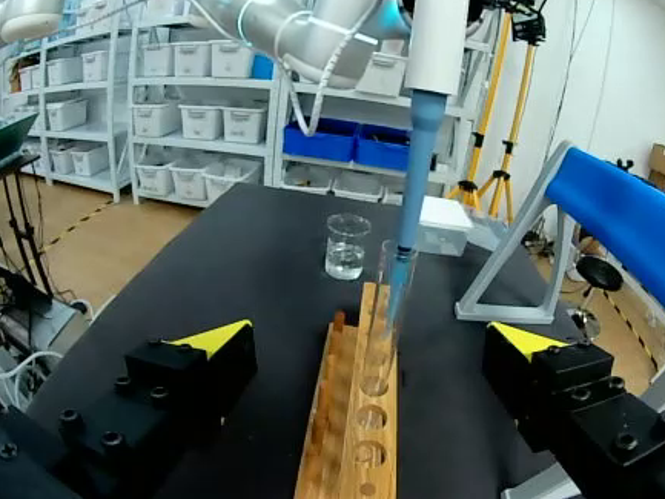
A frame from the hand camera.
So which is further, the rack near <354, 432> or pixel <224, 65>?
1) the rack near <354, 432> 2) pixel <224, 65>
2) pixel <224, 65>

Camera-to-pixel <177, 298> range?
1) 2.2 ft 2) 1.3 ft
2) 1.3 ft

What's the range from the camera to pixel <608, 131>?
1) 3.1 ft 2) 6.2 ft
2) 6.2 ft

Measure the straight-line distance from the rack near <354, 432> to pixel <177, 298>.
1) 0.5 ft 2) 4.4 ft 3) 1.0 ft 4) 2.1 ft
3) 1.0 ft

